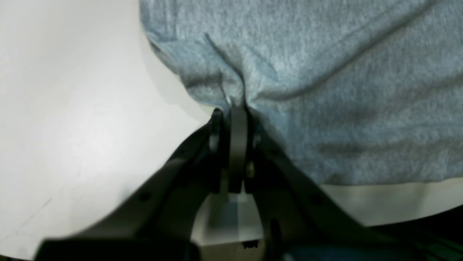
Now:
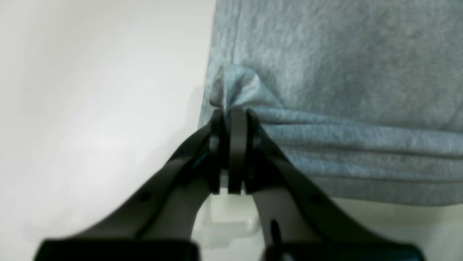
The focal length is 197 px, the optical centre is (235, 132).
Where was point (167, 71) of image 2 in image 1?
out of view
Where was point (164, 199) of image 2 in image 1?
on the gripper
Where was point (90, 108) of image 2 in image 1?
out of view
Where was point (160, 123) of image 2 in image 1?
out of view
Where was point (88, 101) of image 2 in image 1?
out of view
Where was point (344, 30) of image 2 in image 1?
out of view
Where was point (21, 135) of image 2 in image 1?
out of view
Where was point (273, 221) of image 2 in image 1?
on the gripper
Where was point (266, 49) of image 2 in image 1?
out of view
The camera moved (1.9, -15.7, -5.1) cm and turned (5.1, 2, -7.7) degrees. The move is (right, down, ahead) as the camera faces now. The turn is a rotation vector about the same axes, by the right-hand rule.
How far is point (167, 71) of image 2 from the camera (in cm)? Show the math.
Match in image 1: out of view, so can't triangulate
Depth: about 17.6 cm
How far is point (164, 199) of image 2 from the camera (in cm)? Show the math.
Match in image 1: it moves with the camera, so can't triangulate
Depth: about 6.1 cm
